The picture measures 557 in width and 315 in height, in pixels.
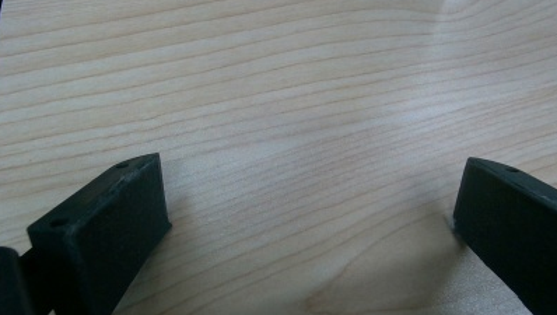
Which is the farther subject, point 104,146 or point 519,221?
point 104,146

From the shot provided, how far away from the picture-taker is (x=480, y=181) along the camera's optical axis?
76 mm

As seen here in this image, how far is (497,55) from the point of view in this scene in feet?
0.425

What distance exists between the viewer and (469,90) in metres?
0.122

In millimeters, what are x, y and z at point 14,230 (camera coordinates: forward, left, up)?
(99, 86, -24)

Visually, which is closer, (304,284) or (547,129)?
(304,284)

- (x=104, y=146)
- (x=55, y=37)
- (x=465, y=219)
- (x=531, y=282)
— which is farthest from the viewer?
(x=55, y=37)

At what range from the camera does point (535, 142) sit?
112mm

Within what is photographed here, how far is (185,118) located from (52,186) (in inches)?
2.01

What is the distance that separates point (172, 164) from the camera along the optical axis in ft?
0.357

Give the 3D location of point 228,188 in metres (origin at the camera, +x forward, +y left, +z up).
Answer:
(0.105, 0.017, -0.011)

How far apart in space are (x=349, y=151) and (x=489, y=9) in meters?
0.105

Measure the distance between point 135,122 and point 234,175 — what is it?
0.147 ft

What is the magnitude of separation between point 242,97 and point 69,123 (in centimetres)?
6.7

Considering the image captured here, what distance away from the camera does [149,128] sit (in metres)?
0.115

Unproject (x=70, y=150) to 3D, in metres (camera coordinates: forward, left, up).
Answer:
(0.111, 0.076, 0.003)

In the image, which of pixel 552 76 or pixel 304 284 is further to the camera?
pixel 552 76

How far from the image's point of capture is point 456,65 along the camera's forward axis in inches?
5.01

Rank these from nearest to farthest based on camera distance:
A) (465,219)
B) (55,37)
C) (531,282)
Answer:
(531,282)
(465,219)
(55,37)

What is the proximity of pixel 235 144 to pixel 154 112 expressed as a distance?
0.115 feet

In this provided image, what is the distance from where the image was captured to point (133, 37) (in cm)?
13.4

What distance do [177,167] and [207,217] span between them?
2.2 cm

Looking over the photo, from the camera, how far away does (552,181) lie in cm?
10.6
